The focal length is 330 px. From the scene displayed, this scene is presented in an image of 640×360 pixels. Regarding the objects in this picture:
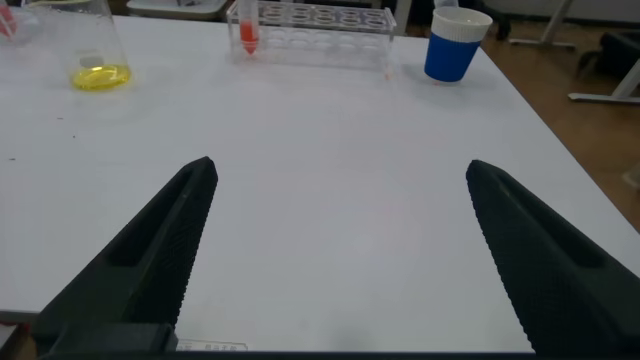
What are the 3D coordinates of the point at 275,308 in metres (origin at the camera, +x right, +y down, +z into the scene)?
(-0.030, 0.089, 0.232)

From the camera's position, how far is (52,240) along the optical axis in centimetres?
25.9

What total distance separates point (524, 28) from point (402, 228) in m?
3.641

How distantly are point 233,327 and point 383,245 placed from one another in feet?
0.440

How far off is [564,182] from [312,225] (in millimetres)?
281

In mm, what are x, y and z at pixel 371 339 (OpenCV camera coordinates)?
(37, 106, 220)

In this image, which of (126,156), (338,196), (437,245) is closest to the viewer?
(437,245)

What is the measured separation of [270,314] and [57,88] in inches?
16.71

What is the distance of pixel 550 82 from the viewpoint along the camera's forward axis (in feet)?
7.234

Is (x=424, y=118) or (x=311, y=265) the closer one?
(x=311, y=265)

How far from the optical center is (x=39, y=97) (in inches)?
15.91

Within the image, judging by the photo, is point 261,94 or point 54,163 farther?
point 261,94

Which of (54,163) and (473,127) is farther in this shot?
(473,127)

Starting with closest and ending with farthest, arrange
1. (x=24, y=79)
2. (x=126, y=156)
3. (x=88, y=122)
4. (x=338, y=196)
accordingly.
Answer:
1. (x=338, y=196)
2. (x=126, y=156)
3. (x=88, y=122)
4. (x=24, y=79)

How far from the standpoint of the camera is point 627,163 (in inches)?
62.72

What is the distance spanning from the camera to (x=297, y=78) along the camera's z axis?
481 mm

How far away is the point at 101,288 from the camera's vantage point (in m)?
0.076

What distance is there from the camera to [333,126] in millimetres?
398

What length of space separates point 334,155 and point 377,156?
4.8 cm

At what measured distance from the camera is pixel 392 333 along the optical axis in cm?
22.4

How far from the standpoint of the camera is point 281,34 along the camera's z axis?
1.803ft

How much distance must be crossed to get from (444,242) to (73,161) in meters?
0.368

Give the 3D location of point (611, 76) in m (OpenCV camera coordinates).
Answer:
(2.135, -0.777, 2.333)
